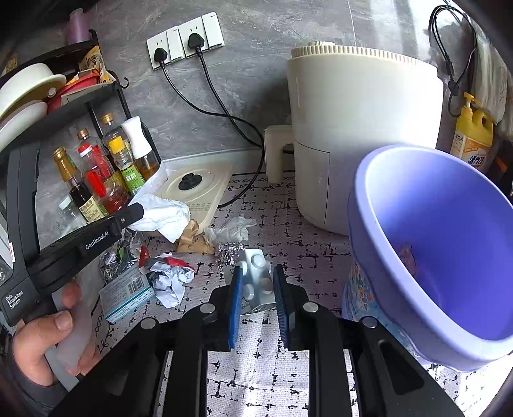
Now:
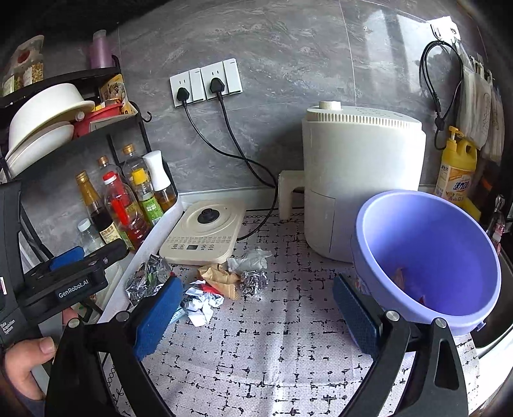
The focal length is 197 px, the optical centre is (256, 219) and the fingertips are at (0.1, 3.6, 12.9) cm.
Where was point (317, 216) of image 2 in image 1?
[307, 175]
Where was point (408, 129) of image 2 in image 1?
[420, 68]
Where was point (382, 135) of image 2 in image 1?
[386, 73]
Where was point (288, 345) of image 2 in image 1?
[266, 338]
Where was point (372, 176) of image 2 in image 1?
[375, 126]
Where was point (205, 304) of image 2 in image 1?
[174, 280]
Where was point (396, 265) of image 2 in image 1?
[404, 243]
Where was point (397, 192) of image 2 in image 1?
[407, 147]
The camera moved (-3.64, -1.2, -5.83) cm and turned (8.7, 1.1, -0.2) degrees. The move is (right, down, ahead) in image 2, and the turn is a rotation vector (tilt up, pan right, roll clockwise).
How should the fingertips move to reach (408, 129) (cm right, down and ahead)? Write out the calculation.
Same point in image 1: (420, 68)
Lens distortion: too large to triangulate
Depth by eye ≈ 17.3 cm
Right of the camera ≈ 19.2 cm
Down from the camera ≈ -11.5 cm
Offset = (right, down, depth) - fingertips = (19.2, -11.5, 17.3) - (0.1, 3.6, 12.9) = (19.1, -15.1, 4.4) cm
Between the fingers? no
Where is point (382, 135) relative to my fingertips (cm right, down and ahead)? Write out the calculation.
Same point in image 1: (386, 73)
Lens distortion: too large to triangulate
Depth by eye ≈ 18.7 cm
Right of the camera ≈ 15.3 cm
Down from the camera ≈ -10.2 cm
Offset = (right, down, depth) - fingertips = (15.3, -10.2, 18.7) - (0.1, 3.6, 12.9) = (15.2, -13.8, 5.8) cm
Between the fingers? no
